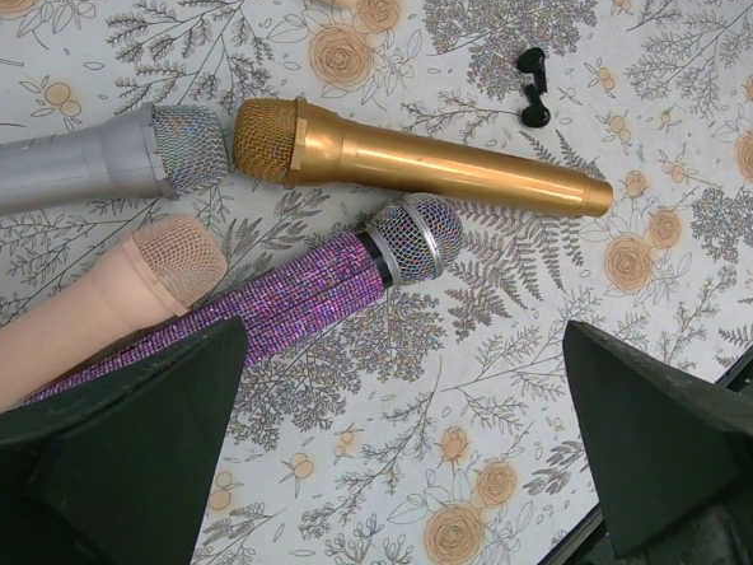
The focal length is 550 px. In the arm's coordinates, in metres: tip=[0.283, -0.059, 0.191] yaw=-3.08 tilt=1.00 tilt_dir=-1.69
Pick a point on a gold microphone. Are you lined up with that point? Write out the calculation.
Gold microphone: pixel (300, 145)
Spot straight below the gripper: (330, 327)
Gap right in the picture ≈ -0.019 m
Gap up in the picture ≈ 0.092 m
Picture right, in the arm's axes = (cos(yaw), sin(yaw)) = (cos(-3.08), sin(-3.08)) = (-0.998, -0.062)
Picture up, in the arm's axes = (-sin(yaw), cos(yaw)) = (0.062, -0.998)
Move = gap right * picture right + gap up * picture up = -0.019 * (-0.998, -0.062) + 0.092 * (0.062, -0.998) = (0.025, -0.091) m
Goal = tip + move = (0.283, -0.059) + (0.025, -0.091) = (0.308, -0.150) m
Distance to move = sqrt(0.025^2 + (-0.091)^2) = 0.094 m
Lined up (within 0.02 m)? 0.094 >= 0.02, so no
